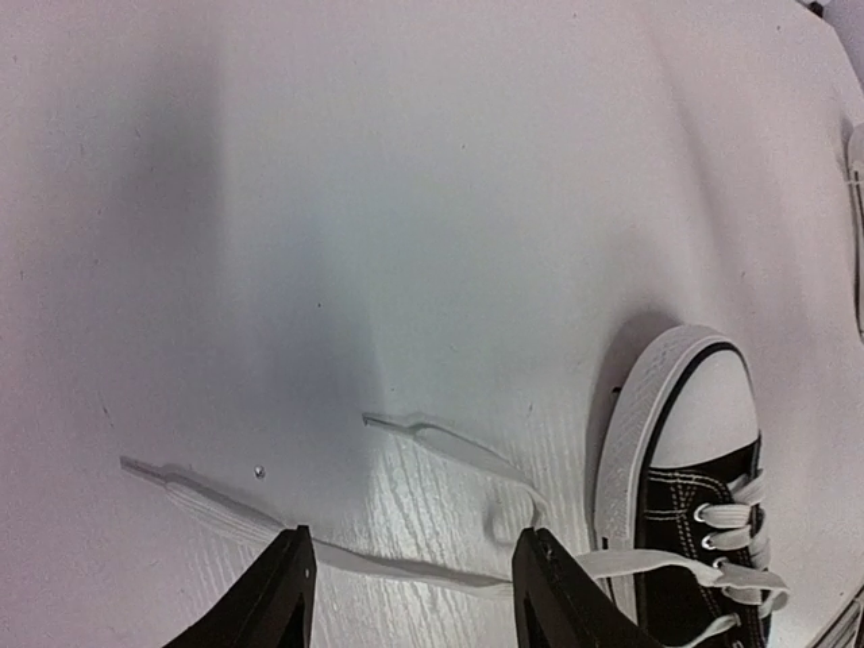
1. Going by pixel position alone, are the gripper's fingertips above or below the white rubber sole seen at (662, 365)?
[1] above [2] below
2
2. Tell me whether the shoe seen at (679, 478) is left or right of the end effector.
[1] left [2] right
2
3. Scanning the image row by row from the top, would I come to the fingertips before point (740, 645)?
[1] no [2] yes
2
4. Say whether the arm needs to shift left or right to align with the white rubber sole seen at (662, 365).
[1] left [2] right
2
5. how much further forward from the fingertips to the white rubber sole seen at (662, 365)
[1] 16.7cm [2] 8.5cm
2
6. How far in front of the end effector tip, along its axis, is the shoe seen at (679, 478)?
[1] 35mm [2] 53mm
2
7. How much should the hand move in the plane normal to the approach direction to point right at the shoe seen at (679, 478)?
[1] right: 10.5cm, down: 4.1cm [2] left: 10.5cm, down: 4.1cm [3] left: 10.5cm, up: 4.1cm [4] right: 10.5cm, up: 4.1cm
1
